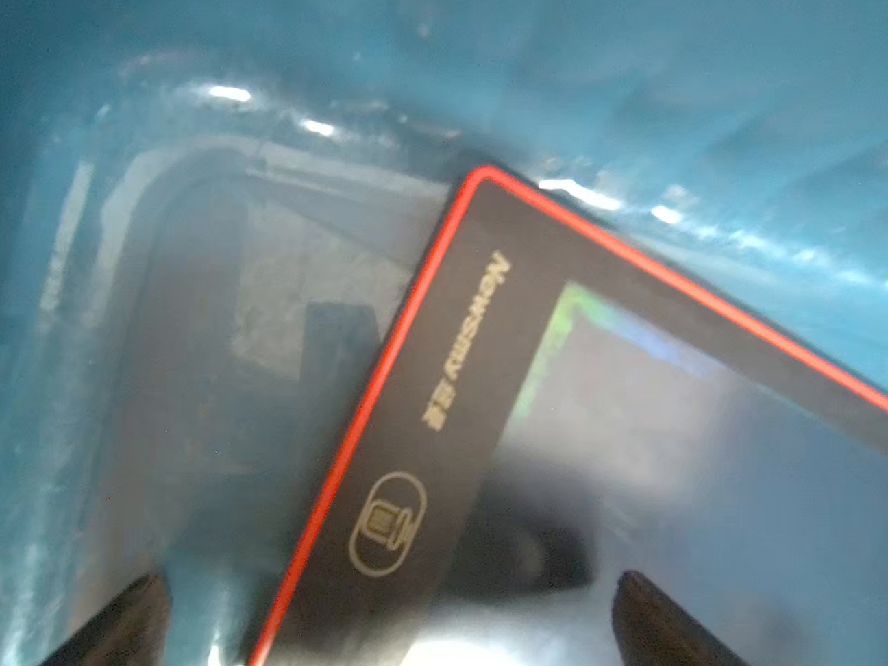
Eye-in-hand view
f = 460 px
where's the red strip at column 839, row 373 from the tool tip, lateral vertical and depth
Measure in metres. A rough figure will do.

0.12 metres right, 0.02 metres up, 0.05 metres forward.

